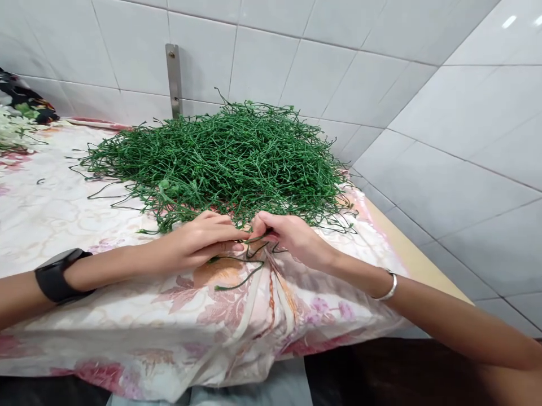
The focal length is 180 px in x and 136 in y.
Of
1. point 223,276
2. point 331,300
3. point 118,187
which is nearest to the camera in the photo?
point 223,276

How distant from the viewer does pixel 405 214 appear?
0.592 meters

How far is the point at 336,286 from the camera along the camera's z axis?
240mm

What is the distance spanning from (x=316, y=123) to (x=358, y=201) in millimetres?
388

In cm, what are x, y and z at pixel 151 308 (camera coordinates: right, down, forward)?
(-11.8, 13.8, 16.2)

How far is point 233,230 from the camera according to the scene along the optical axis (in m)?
0.185

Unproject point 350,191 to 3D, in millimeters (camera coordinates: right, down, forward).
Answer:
(174, -35, 437)

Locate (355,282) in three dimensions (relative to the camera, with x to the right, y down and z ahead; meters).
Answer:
(0.085, 0.110, 0.205)

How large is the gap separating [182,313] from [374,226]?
34.7cm

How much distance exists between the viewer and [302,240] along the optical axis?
17.8 centimetres

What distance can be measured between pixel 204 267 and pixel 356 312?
0.188 metres

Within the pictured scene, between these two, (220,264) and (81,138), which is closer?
(220,264)

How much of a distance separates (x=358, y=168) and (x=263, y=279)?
2.343 feet

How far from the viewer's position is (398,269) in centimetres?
29.5

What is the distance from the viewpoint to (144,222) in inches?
9.41

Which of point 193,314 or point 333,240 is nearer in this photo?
point 193,314

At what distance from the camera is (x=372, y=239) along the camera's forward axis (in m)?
0.329

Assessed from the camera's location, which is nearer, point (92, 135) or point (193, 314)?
point (193, 314)

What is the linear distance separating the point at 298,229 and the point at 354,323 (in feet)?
0.553

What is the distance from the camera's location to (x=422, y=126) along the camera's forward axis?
1.843 ft

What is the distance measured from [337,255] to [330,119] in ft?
1.980

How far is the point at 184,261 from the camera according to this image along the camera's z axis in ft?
0.509

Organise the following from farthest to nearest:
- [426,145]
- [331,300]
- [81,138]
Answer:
[426,145], [81,138], [331,300]
